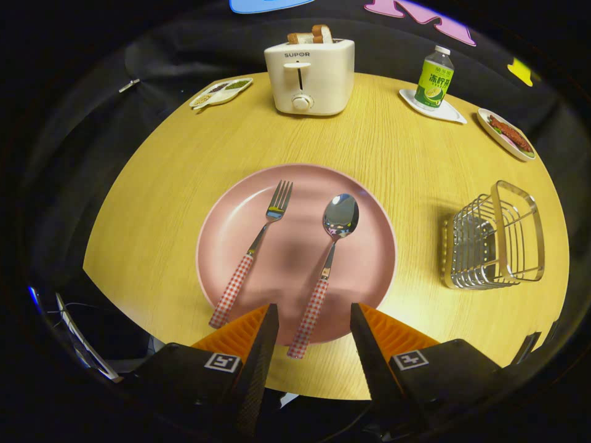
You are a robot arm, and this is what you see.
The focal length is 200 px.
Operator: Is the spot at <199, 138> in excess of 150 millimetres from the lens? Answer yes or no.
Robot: yes
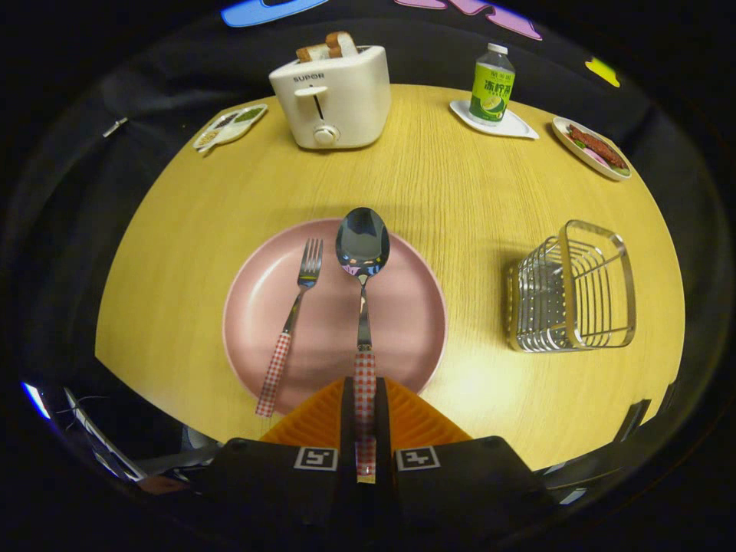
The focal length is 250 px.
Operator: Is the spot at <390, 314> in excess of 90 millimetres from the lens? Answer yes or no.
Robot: yes
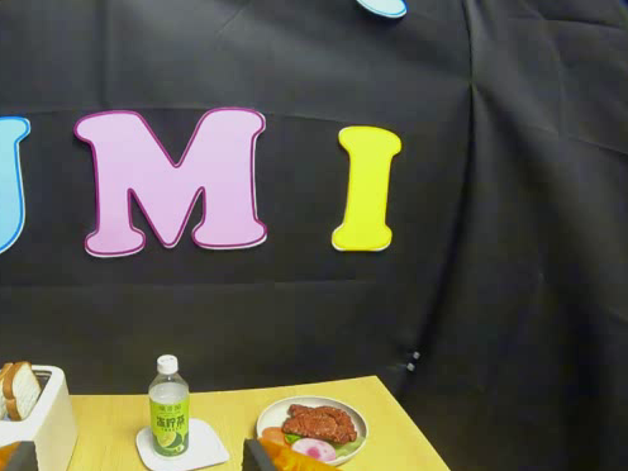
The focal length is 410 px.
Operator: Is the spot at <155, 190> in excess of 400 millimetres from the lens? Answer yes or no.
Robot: yes
